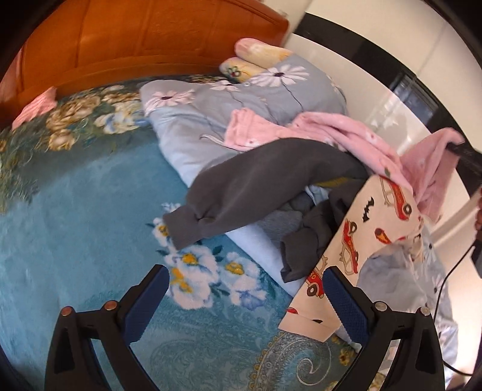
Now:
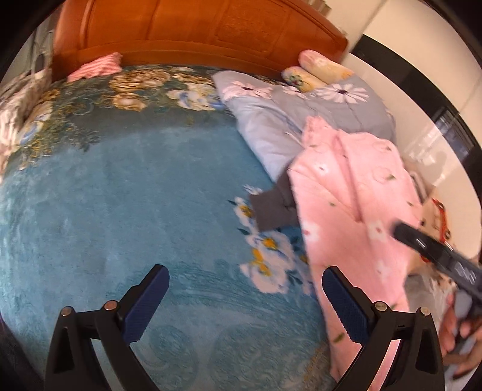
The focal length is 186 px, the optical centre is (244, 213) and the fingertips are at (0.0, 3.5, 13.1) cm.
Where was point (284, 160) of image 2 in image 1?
[197, 169]
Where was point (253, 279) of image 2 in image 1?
[175, 297]
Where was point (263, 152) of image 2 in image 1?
[178, 164]
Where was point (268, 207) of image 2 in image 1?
[181, 223]
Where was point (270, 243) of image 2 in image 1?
[189, 259]
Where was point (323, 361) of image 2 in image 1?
[270, 367]
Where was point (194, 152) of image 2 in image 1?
[115, 181]
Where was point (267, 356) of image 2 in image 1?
[202, 368]
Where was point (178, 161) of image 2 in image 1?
[101, 195]
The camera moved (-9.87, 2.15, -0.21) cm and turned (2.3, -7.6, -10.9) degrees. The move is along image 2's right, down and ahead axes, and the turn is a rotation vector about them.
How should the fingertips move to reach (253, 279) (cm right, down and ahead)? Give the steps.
Match in image 1: (175, 297)
Lens distortion: too large to triangulate
Depth by eye ≈ 23.5 cm
Right of the camera ≈ 1.2 cm
Down from the camera ≈ 8.8 cm
Offset = (right, down, depth) - fingertips = (1.2, 8.8, 23.5) - (0.0, 3.5, 13.1) = (1.2, 5.3, 10.4) cm
Would closing now pinch that exact spot? no
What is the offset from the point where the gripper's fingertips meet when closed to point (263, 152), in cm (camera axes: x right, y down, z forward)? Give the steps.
Match in image 1: (178, 164)
Lens distortion: too large to triangulate
Depth by eye ≈ 34.5 cm
Right of the camera ≈ 3.5 cm
Down from the camera ≈ -11.8 cm
Offset = (right, down, depth) - fingertips = (3.5, -11.8, 34.5) - (0.0, 3.5, 13.1) = (3.5, -15.3, 21.4) cm
Would closing now pinch that exact spot? no
